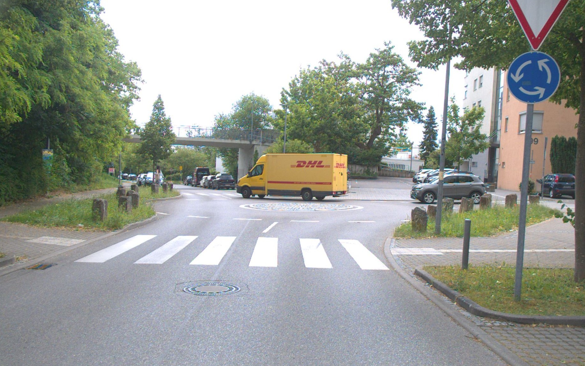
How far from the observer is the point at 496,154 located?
53.4 metres

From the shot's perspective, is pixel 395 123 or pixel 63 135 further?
pixel 395 123

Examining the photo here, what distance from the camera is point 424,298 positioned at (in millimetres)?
6689

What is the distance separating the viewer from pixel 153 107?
132ft

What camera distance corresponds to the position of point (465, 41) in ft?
25.0

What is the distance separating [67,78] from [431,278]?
40.8ft

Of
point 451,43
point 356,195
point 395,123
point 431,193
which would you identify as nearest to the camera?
point 451,43

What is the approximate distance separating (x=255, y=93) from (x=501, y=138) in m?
34.3

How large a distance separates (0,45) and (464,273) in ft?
26.2

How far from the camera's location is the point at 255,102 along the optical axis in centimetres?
7187

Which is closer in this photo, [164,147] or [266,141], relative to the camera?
[164,147]

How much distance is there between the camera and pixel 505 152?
4789 cm

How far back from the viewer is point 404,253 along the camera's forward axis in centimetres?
1051

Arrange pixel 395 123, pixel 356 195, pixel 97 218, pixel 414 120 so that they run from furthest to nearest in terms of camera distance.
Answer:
pixel 414 120 > pixel 395 123 > pixel 356 195 > pixel 97 218

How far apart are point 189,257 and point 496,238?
25.3ft

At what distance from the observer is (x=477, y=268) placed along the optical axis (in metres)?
8.10

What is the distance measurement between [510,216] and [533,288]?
38.4 ft

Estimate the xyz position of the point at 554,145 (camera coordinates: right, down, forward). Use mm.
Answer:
(19057, -2620, 36958)

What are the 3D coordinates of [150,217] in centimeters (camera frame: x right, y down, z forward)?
(-452, 103, 1641)

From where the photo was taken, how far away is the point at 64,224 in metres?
13.0

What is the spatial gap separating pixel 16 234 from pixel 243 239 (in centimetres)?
491

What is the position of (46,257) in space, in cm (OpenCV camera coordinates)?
(-426, 123, 895)

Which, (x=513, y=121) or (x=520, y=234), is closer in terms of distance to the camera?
(x=520, y=234)
